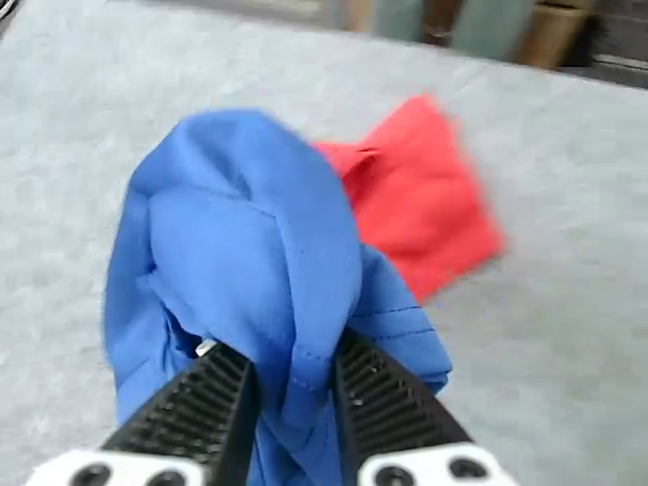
The distance from the camera to the point at (472, 426) is 277 mm.
distance from the point at (554, 221) to the point at (272, 308) is roughly 259 mm
In this photo, of the point at (272, 308) and the table at (537, 192), the one closer to the camera is the point at (272, 308).
In the depth comparison of the bunched blue shirt at (244, 263) and the point at (44, 278), the closer one is the bunched blue shirt at (244, 263).
The estimated depth of the point at (24, 86) from the camera is 383 mm.
Along the camera's viewing axis, the point at (524, 392) is 280 mm out.
The image puts the point at (554, 221) at a depth of 307 mm.
